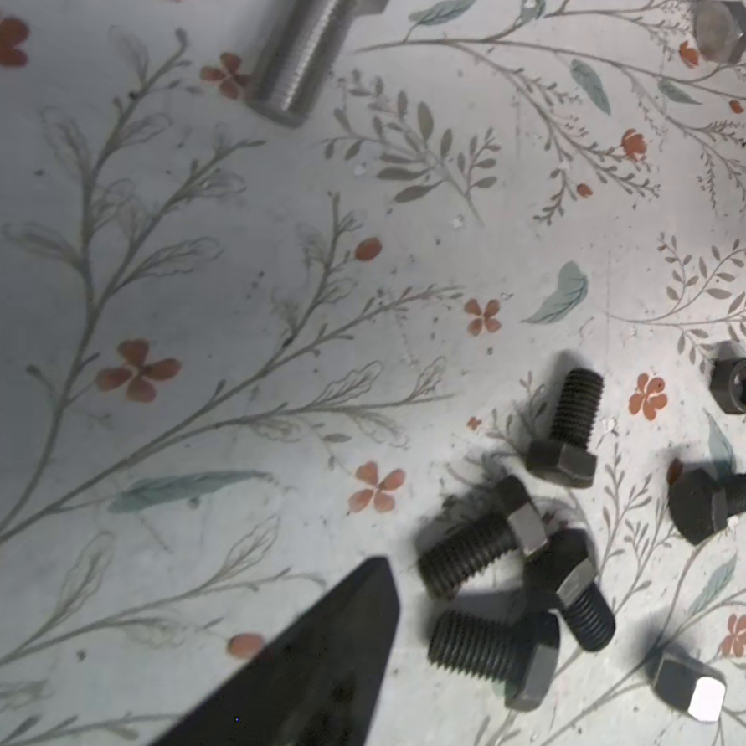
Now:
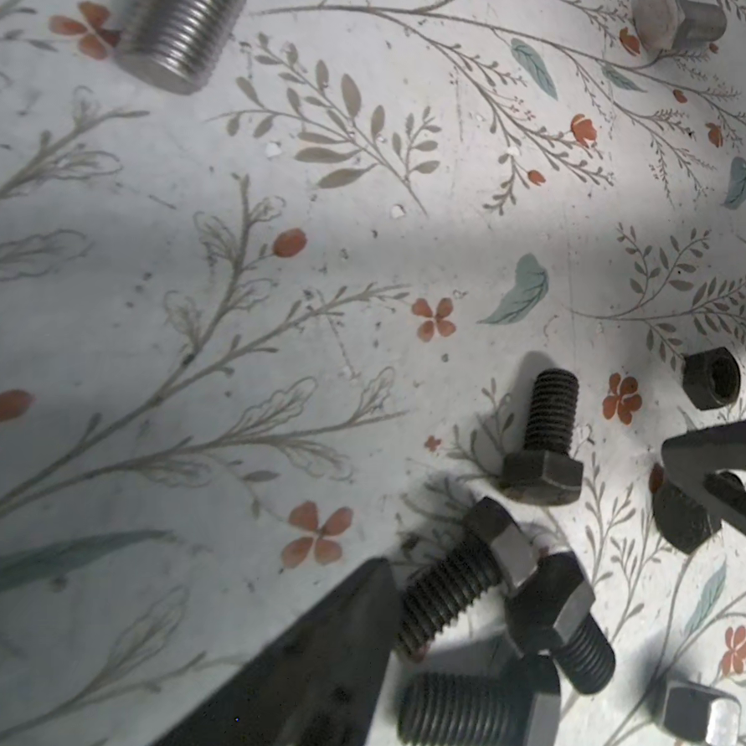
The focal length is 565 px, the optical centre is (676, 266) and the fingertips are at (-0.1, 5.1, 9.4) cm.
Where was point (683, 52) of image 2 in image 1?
[744, 61]
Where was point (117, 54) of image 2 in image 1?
[246, 94]
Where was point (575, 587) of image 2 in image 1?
[579, 562]
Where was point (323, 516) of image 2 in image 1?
[382, 474]
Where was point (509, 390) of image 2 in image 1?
[544, 383]
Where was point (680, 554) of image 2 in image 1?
[690, 542]
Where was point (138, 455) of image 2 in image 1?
[249, 414]
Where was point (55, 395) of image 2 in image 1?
[195, 364]
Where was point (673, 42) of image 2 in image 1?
[732, 53]
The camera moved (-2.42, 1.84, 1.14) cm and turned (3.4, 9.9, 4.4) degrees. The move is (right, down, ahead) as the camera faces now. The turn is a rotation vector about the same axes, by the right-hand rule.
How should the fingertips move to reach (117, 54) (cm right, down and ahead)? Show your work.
Same point in image 1: (246, 94)
Lens distortion: small
With the camera's turn undone = (246, 94) rotated by (-3.4, -9.9, -4.4) degrees = (62, 147)
Disparity in y = 147 - 54 = 93 px
Pixels from centre = 147 - 266 = -119 px
Depth = (focal length · move down - pixels from centre · move ahead) / disparity = (565 · 1.84 - (-119) · 1.14) / 93 = (1039.6 - (-135.66)) / 93 = 1175.26 / 93 = 12.6 cm
Right of the camera ≈ -12.5 cm
Down from the camera ≈ -4.5 cm
Offset = (right, down, depth) - fingertips = (-12.5, -4.5, 12.6) - (-0.1, 5.1, 9.4) = (-12.4, -9.6, 3.2) cm
Would closing now pinch that exact spot? no
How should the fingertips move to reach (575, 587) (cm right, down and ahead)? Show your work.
Same point in image 1: (579, 562)
Lens distortion: small
With the camera's turn undone = (579, 562) rotated by (-3.4, -9.9, -4.4) degrees = (496, 632)
Disparity in x = 496 - 575 = -79 px
Pixels from centre = 496 - 676 = -180 px
Depth = (focal length · move right - pixels from centre · move ahead) / disparity = (565 · (-2.42) - (-180) · 1.14) / (-79) = (-1367.3 - (-205.2)) / (-79) = -1162.1 / (-79) = 14.7 cm
Right of the camera ≈ -2.6 cm
Down from the camera ≈ 7.8 cm
Offset = (right, down, depth) - fingertips = (-2.6, 7.8, 14.7) - (-0.1, 5.1, 9.4) = (-2.5, 2.7, 5.3) cm
Would closing now pinch that exact spot? no
